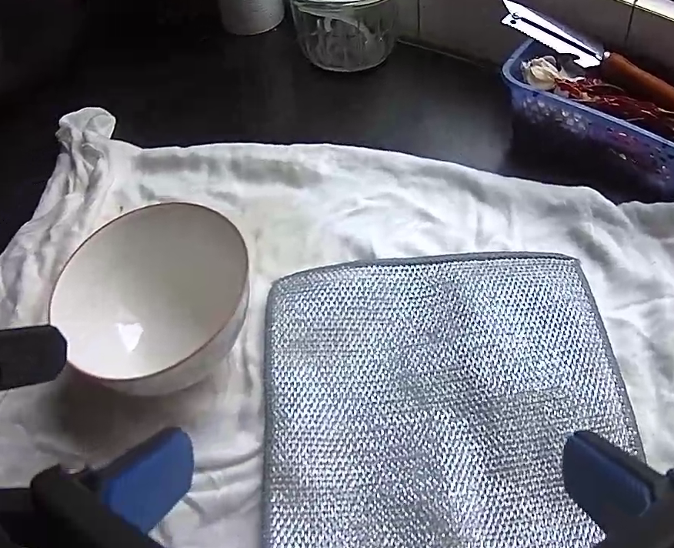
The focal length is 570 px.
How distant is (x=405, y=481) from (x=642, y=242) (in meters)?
0.215

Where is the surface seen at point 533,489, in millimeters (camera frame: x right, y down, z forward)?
(93, 103, 250)

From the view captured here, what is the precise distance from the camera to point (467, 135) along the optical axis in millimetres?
427

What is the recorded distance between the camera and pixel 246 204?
1.306ft

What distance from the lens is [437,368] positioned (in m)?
0.301

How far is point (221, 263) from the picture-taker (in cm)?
30.7

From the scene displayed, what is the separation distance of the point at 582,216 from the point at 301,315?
190mm

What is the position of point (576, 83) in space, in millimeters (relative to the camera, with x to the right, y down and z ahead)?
(177, -145, 388)

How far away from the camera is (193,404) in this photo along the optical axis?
0.305m

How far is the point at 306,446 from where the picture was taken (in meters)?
0.283

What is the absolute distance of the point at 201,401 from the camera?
306 millimetres

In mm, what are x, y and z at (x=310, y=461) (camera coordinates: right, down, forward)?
(-14, 94, 277)

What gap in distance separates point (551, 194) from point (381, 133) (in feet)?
0.470

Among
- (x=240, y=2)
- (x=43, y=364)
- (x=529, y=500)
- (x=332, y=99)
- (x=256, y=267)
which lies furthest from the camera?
(x=240, y=2)

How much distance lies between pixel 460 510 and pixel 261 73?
1.366ft

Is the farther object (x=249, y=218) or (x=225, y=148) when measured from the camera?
(x=225, y=148)

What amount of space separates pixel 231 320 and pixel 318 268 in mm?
98

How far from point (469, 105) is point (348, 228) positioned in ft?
0.547

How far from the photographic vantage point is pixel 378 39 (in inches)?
18.55

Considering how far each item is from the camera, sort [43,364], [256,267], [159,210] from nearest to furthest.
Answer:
[43,364] < [159,210] < [256,267]

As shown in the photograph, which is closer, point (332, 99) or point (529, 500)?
point (529, 500)

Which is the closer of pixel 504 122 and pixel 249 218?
pixel 249 218

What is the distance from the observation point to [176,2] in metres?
0.609
